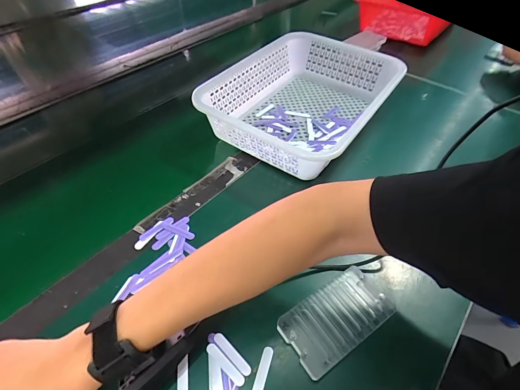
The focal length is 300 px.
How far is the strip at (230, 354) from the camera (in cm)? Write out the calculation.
Endpoints: (214, 334), (250, 374)
Physical span ≈ 5.7 cm
Apparent span = √((250 − 214)² + (374 − 334)²) = 54 px
Depth = focal length × physical span / apparent span = 300 × 5.7 / 54 = 31.7 cm
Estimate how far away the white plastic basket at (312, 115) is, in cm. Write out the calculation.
Endpoints: (192, 101), (406, 66)
Physical span ≈ 41.7 cm
Apparent span = √((406 − 192)² + (101 − 66)²) = 217 px
Depth = focal length × physical span / apparent span = 300 × 41.7 / 217 = 57.6 cm
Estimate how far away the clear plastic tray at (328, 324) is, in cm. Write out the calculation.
Endpoints: (301, 364), (390, 298)
Physical span ≈ 12.5 cm
Apparent span = √((390 − 301)² + (364 − 298)²) = 111 px
Depth = focal length × physical span / apparent span = 300 × 12.5 / 111 = 33.8 cm
